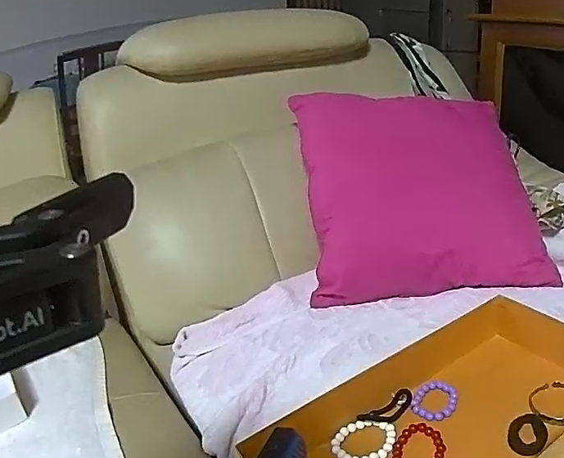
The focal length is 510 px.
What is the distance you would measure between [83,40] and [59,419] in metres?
3.901

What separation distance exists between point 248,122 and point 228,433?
22.06 inches

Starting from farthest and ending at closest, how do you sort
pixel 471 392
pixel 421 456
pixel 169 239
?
pixel 169 239
pixel 471 392
pixel 421 456

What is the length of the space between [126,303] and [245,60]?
48.3 cm

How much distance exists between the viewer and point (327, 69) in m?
1.027

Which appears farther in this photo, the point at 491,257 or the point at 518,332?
the point at 491,257

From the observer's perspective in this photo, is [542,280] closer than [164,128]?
Yes

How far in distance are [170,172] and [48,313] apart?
73.9cm

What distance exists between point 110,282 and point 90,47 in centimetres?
194.8

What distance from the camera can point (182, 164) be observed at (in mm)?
834

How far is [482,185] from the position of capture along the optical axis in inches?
29.76

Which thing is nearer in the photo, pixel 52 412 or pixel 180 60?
pixel 52 412

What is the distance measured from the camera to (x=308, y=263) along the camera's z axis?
810mm

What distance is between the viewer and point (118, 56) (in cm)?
93.9

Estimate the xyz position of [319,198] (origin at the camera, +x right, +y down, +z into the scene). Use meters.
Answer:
(0.057, -0.046, 0.772)

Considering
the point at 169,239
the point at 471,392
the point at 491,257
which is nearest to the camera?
the point at 471,392

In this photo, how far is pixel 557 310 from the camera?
0.635 metres

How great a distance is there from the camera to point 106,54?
7.978 ft

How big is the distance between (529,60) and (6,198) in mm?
1199

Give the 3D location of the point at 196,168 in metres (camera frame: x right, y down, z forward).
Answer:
(-0.144, -0.102, 0.830)

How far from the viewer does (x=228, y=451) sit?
540 mm

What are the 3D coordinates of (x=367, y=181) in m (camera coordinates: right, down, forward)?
(0.127, -0.071, 0.750)

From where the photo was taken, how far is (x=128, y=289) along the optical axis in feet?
2.598
